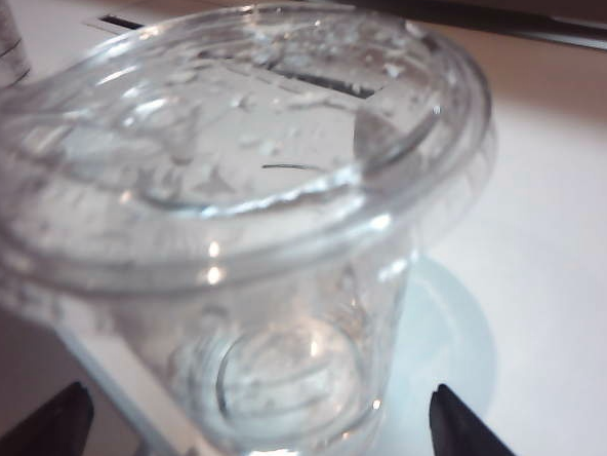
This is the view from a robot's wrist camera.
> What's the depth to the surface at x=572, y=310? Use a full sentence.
The camera is separated from the surface at x=572, y=310 by 169 mm.
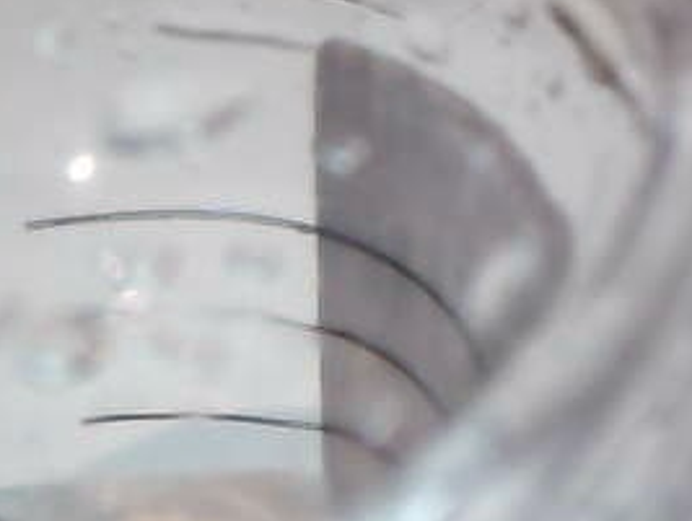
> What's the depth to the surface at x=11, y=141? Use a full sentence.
The camera is separated from the surface at x=11, y=141 by 248 mm.
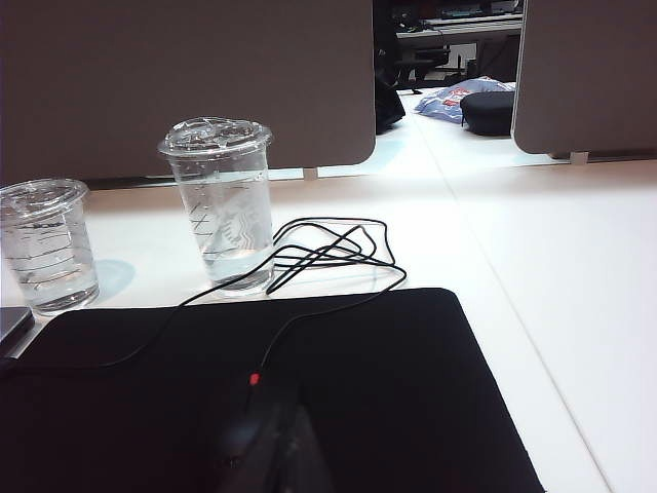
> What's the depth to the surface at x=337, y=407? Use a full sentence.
The camera is separated from the surface at x=337, y=407 by 305 mm.
